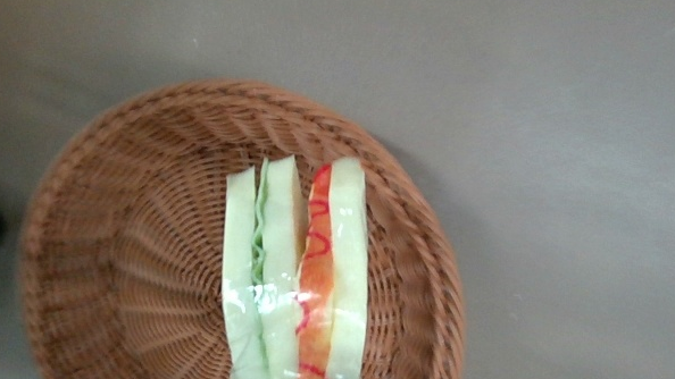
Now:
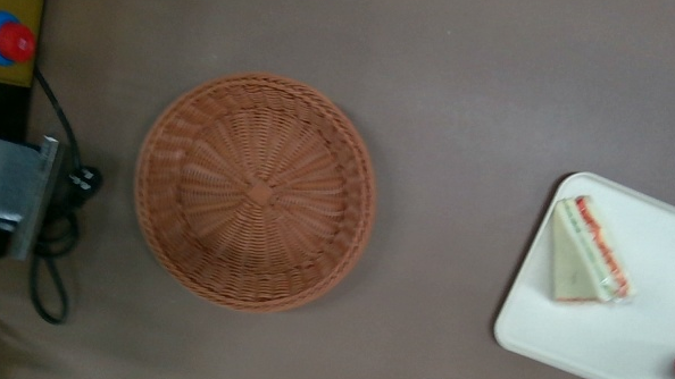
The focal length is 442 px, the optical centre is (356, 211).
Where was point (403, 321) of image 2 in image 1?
out of view
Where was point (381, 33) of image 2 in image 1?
[523, 15]
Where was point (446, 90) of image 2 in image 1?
[649, 147]
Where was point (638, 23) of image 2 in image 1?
out of view
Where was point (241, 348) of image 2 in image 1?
out of view
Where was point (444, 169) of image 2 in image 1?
[617, 308]
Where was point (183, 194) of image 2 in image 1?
[117, 281]
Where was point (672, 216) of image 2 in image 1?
out of view
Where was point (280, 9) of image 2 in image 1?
out of view
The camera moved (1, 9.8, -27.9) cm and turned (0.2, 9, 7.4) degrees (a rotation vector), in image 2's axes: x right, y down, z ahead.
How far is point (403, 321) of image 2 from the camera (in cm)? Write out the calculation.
In image 1: out of view, so can't triangulate
Depth by eye ≈ 61.1 cm
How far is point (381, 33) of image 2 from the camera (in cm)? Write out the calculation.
In image 1: (523, 15)
Lens distortion: small
With the camera's turn undone = (523, 15) rotated by (-0.2, -9, -7.4) degrees = (423, 10)
Shift in x = 423 - 381 = 42 px
Pixels from centre = 423 - 356 = 67 px
Depth = (focal length · move right - pixels from centre · move ahead) / shift = (442 · 1 - 67 · (-27.9)) / 42 = (442 - (-1869.3)) / 42 = 2311.3 / 42 = 55.0 cm
